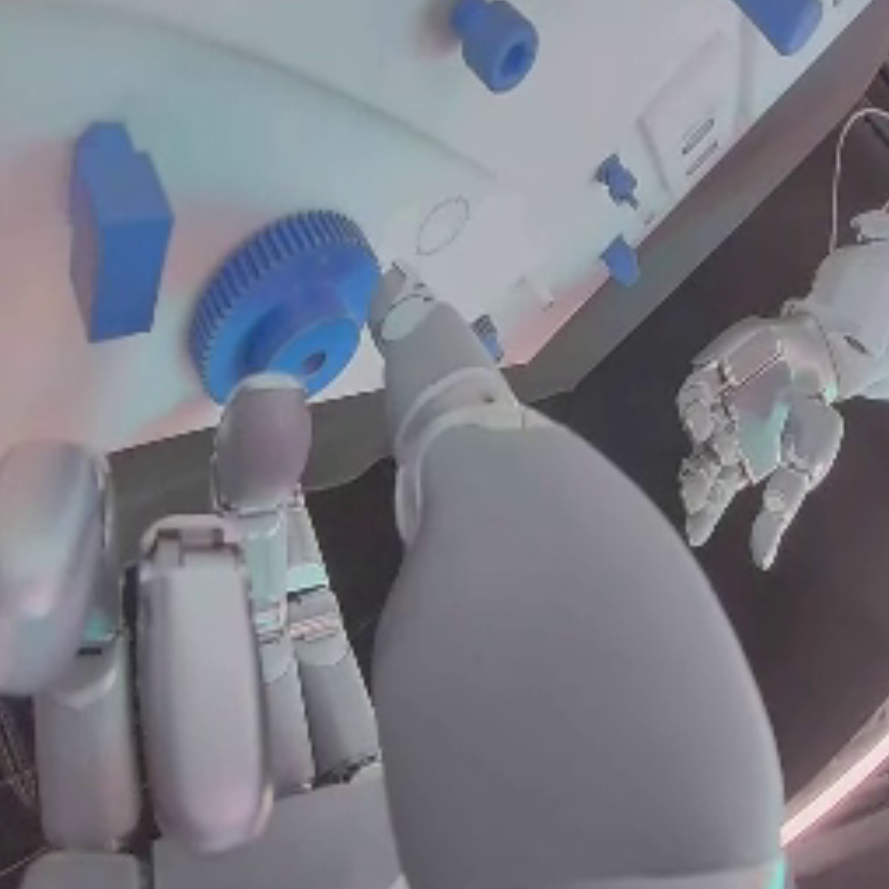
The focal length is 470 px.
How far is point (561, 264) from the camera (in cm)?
25.2
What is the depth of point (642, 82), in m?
0.134
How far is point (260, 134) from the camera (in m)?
0.086
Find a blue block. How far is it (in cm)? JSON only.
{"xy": [117, 232], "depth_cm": 5.7}
